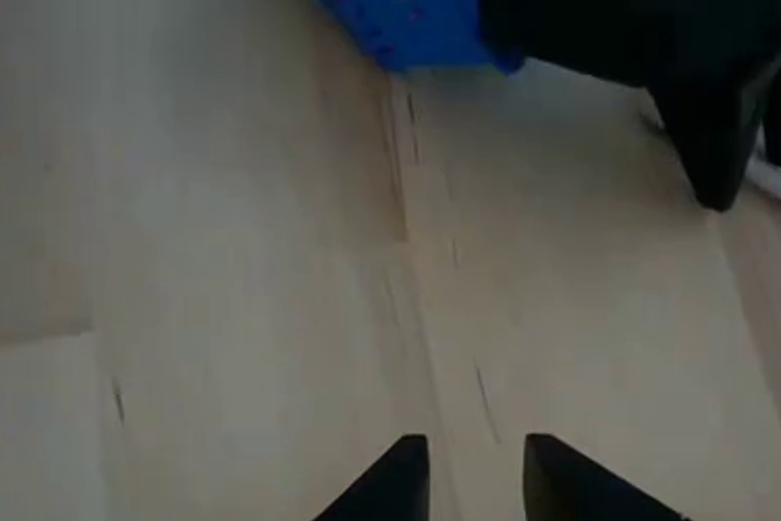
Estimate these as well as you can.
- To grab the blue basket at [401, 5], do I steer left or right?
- left
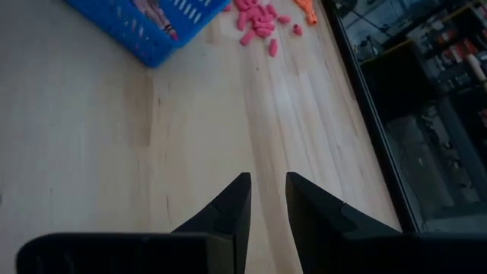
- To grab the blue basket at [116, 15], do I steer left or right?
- left
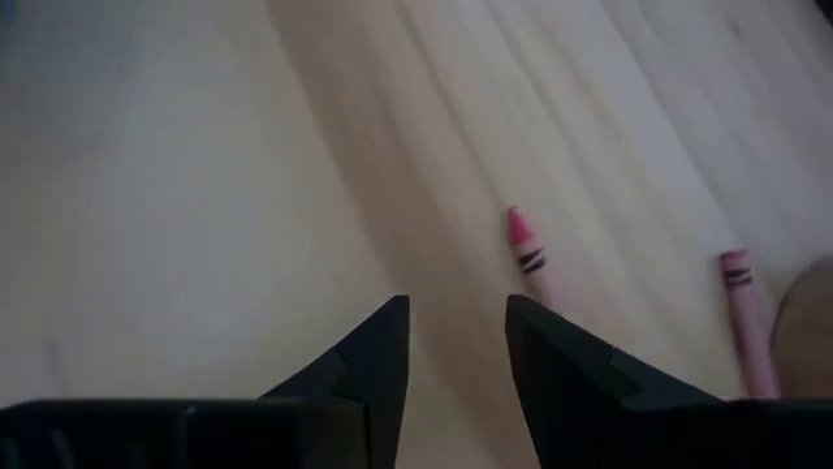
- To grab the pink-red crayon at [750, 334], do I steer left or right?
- right
